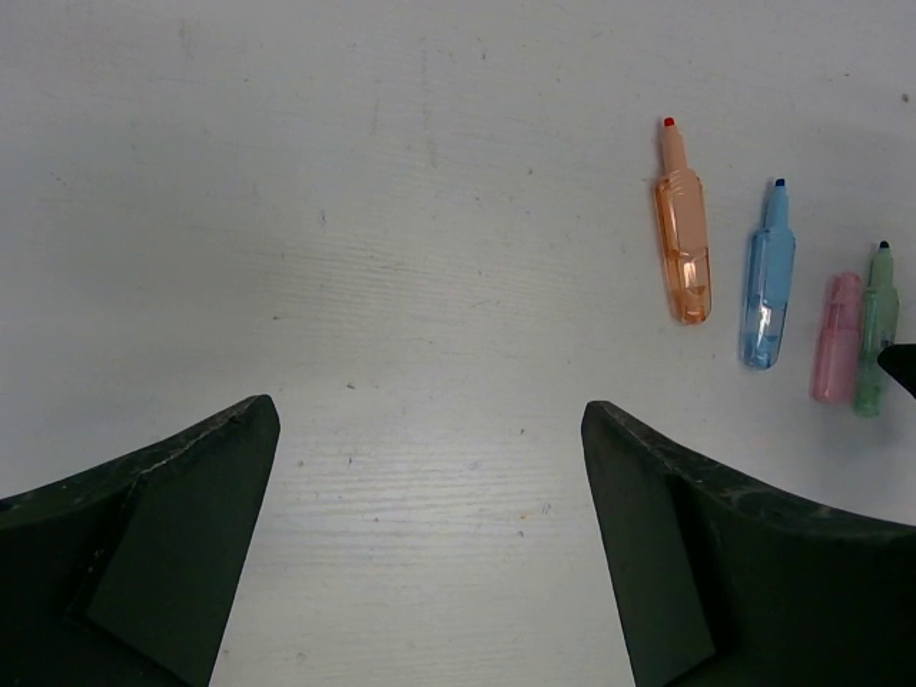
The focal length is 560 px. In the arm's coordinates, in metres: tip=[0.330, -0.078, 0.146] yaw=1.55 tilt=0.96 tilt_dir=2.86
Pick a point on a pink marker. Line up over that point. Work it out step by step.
Pink marker: pixel (840, 332)
Where the gripper would land: (347, 389)
Offset right in the image ≈ 0.312 m
Offset up in the image ≈ 0.034 m
Image right, in the arm's axes = (cos(yaw), sin(yaw)) = (cos(1.55), sin(1.55)) = (0.021, 1.000)
Image up, in the arm's axes = (-sin(yaw), cos(yaw)) = (-1.000, 0.021)
Move = offset right × image right + offset up × image up = 0.312 × (0.021, 1.000) + 0.034 × (-1.000, 0.021) = (-0.027, 0.313) m
Target = tip + move = (0.330, -0.078) + (-0.027, 0.313) = (0.303, 0.235) m
Distance to move = √((-0.027)² + 0.313²) = 0.314 m
Lined up to begin with (within 0.02 m)? 0.314 ≥ 0.02, so no
